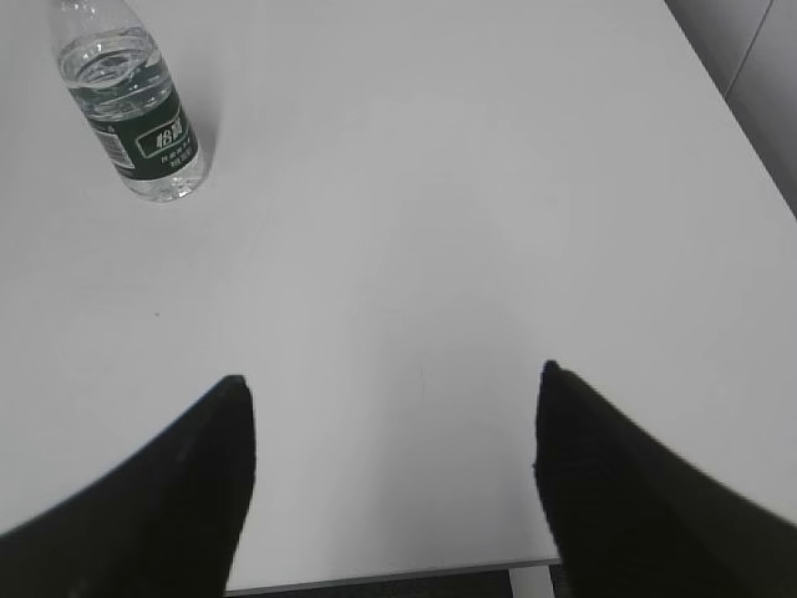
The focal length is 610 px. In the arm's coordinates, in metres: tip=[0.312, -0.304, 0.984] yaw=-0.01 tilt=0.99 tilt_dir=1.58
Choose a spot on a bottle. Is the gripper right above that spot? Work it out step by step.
Bottle: pixel (115, 74)
Spot straight below the gripper: (407, 562)
Error right in the picture ≈ -0.166 m
Error up in the picture ≈ 0.258 m
Picture right, in the arm's axes = (cos(yaw), sin(yaw)) = (cos(-0.01), sin(-0.01)) = (1.000, -0.010)
Picture up, in the arm's axes = (-sin(yaw), cos(yaw)) = (0.010, 1.000)
Move = error right × picture right + error up × picture up = -0.166 × (1.000, -0.010) + 0.258 × (0.010, 1.000) = (-0.163, 0.260) m
Goal = tip + move = (0.312, -0.304) + (-0.163, 0.260) = (0.149, -0.044) m
Length of the move = √((-0.163)² + 0.260²) = 0.307 m
Lined up (within 0.02 m)? 0.307 ≥ 0.02, so no
